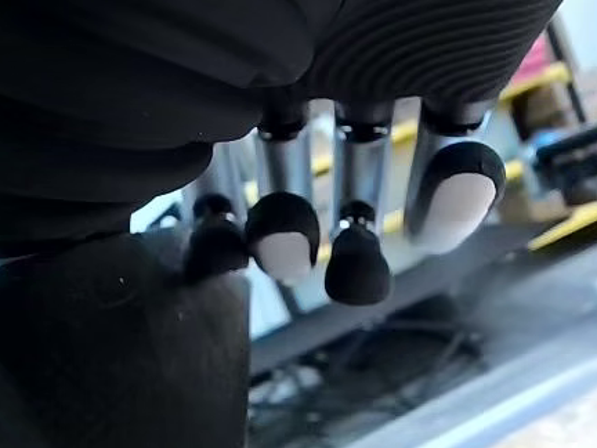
**Question:** Report the depth value at the spot at pixel [89, 36]. Use cm.
**Answer:** About 4.6 cm.

**Question:** Depth to the spot at pixel [340, 20], please. Use cm.
**Answer:** About 6.8 cm.

**Question:** Let me know the depth of the spot at pixel [206, 354]. Use cm.
**Answer:** About 7.3 cm.

**Question:** For the log: distance between the spot at pixel [228, 407] and the spot at pixel [143, 281]? Use cm.
**Answer:** About 2.7 cm.

**Question:** At what distance from the camera does the spot at pixel [228, 407] appear? Use cm.
**Answer:** About 7.2 cm.

**Question:** Please tell me the depth of the spot at pixel [140, 145] as seen from the camera. Use cm.
**Answer:** About 6.3 cm.

**Question:** how far away is the spot at pixel [390, 46] from the camera in this shot
Use cm.
**Answer:** About 7.5 cm.

